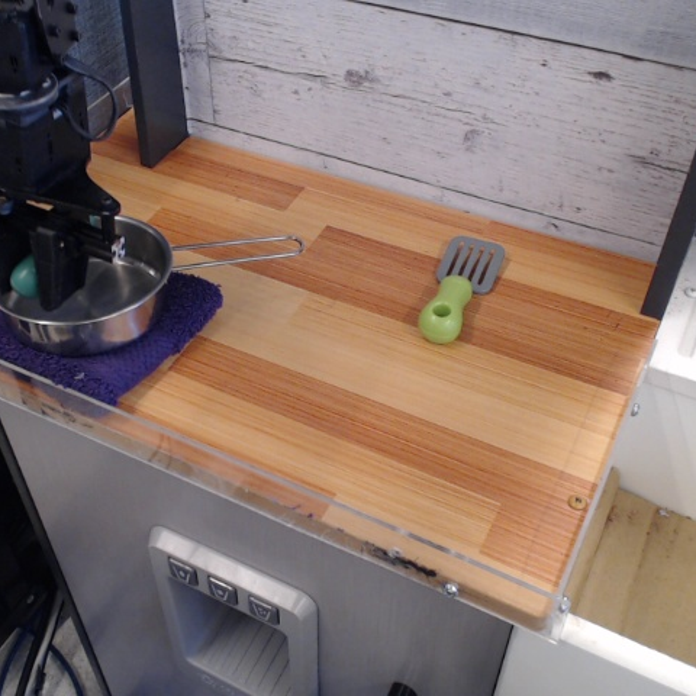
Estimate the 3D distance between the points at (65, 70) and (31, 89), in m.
0.036
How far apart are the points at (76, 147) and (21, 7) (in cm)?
7.3
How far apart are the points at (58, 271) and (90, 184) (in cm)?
4.4
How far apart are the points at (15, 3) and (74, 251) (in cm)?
11.3
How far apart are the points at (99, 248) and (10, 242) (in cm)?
6.3
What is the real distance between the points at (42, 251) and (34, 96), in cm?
7.3
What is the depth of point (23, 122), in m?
0.378
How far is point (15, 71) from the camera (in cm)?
36.6
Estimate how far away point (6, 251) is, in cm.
44.3
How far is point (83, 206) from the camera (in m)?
0.396
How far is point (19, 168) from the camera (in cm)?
39.3
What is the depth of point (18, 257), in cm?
45.3
